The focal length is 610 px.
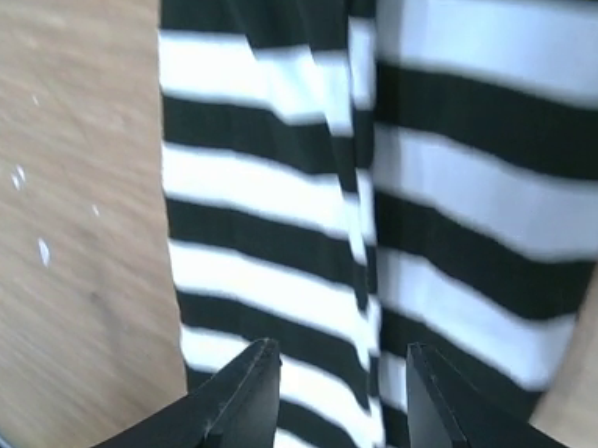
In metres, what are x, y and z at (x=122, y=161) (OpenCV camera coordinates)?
(-0.076, -0.026, 0.275)

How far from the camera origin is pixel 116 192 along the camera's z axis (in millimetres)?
286

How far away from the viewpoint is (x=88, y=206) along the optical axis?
0.306 m

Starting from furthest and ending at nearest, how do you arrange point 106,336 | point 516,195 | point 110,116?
1. point 106,336
2. point 110,116
3. point 516,195

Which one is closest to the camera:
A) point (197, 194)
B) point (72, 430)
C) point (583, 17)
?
point (583, 17)

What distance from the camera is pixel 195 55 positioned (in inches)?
8.09

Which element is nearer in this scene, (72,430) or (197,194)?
(197,194)

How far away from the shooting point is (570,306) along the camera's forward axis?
15.2cm

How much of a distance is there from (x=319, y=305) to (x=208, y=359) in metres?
0.076

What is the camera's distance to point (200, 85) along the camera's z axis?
20.9cm

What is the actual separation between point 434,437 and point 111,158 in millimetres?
221

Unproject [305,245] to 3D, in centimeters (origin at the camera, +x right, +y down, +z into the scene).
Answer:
(0.2, 0.7, 20.3)

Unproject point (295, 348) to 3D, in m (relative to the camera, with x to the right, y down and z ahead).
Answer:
(-0.001, 0.046, 0.222)

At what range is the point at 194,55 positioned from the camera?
0.206 meters

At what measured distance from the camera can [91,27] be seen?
0.259 metres

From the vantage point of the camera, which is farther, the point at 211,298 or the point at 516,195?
the point at 211,298

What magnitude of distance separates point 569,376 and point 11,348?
0.389m

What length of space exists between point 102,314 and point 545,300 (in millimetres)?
248

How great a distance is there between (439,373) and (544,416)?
3.23 inches

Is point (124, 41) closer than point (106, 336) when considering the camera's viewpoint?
Yes

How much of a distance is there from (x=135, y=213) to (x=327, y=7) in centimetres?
15.4

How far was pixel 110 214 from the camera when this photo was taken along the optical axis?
295 millimetres

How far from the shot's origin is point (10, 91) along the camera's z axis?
0.318 meters
